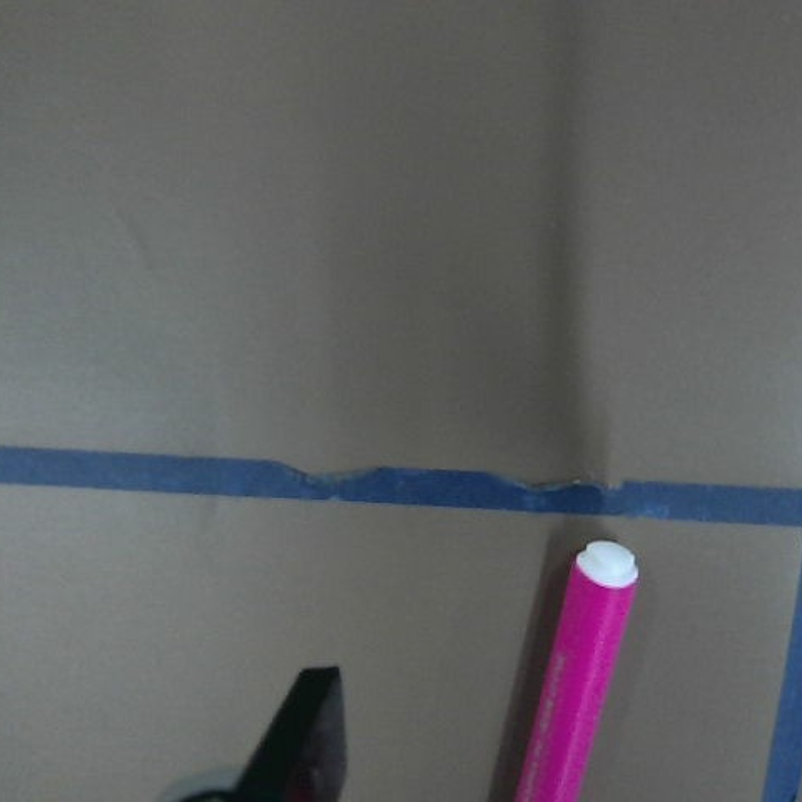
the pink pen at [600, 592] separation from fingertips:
0.029 m.
